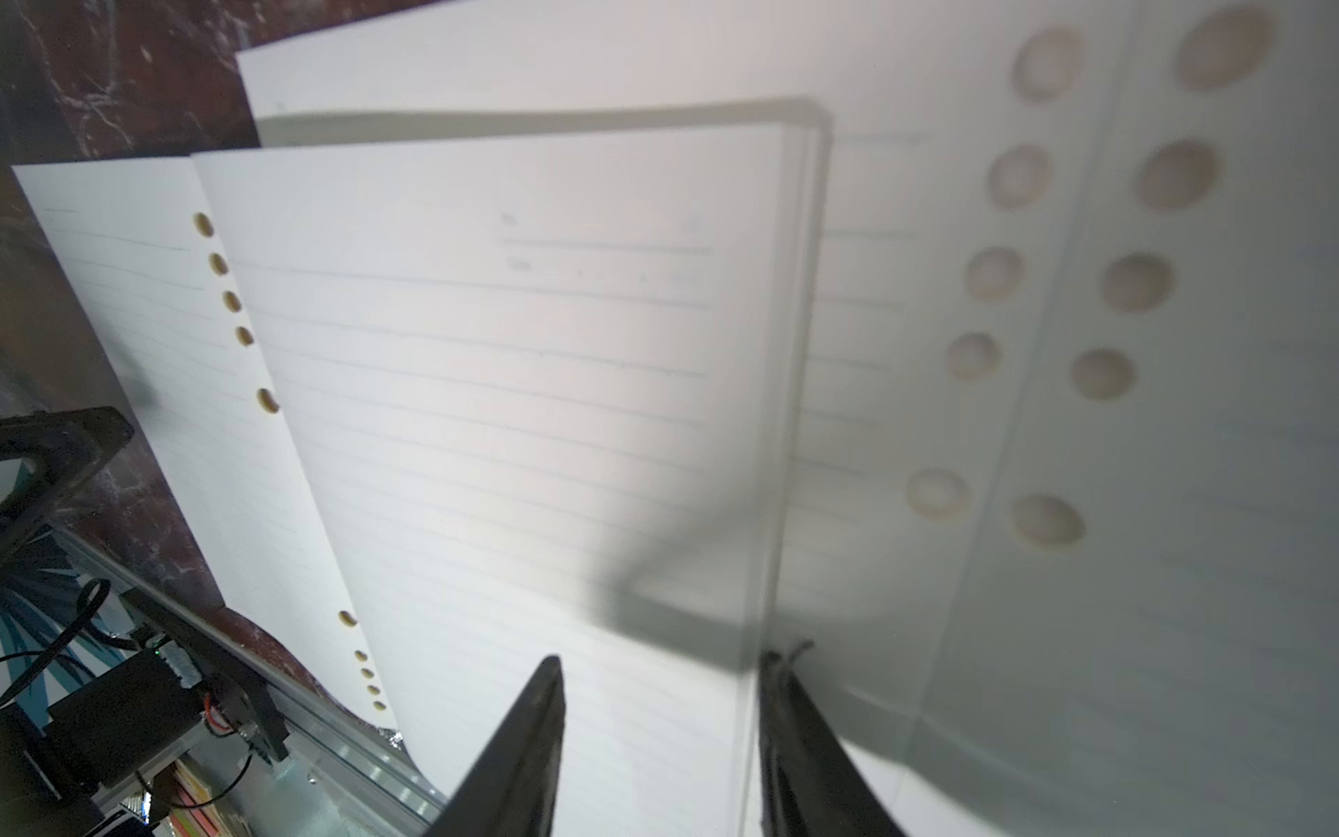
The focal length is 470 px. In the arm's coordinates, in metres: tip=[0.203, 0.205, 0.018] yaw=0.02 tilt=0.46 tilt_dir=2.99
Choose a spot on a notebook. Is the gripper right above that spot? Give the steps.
Notebook: pixel (453, 356)
Spot straight below the gripper: (676, 652)
Gap right in the image ≈ -0.046 m
Gap up in the image ≈ 0.058 m
Image right, in the arm's axes = (cos(yaw), sin(yaw)) = (cos(0.02), sin(0.02)) = (1.000, 0.020)
Image up, in the arm's axes = (-sin(yaw), cos(yaw)) = (-0.020, 1.000)
Move = gap right × image right + gap up × image up = -0.046 × (1.000, 0.020) + 0.058 × (-0.020, 1.000) = (-0.047, 0.057) m
Target = tip + move = (0.203, 0.205) + (-0.047, 0.057) = (0.156, 0.262) m
Distance to move = √((-0.047)² + 0.057²) = 0.074 m
Lined up (within 0.02 m)? 0.074 ≥ 0.02, so no
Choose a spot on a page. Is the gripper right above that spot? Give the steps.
Page: pixel (132, 231)
Spot straight below the gripper: (676, 652)
Gap right in the image ≈ -0.184 m
Gap up in the image ≈ 0.077 m
Image right, in the arm's axes = (cos(yaw), sin(yaw)) = (cos(0.02), sin(0.02)) = (1.000, 0.020)
Image up, in the arm's axes = (-sin(yaw), cos(yaw)) = (-0.020, 1.000)
Move = gap right × image right + gap up × image up = -0.184 × (1.000, 0.020) + 0.077 × (-0.020, 1.000) = (-0.186, 0.073) m
Target = tip + move = (0.203, 0.205) + (-0.186, 0.073) = (0.017, 0.278) m
Distance to move = √((-0.186)² + 0.073²) = 0.200 m
Lined up (within 0.02 m)? 0.200 ≥ 0.02, so no
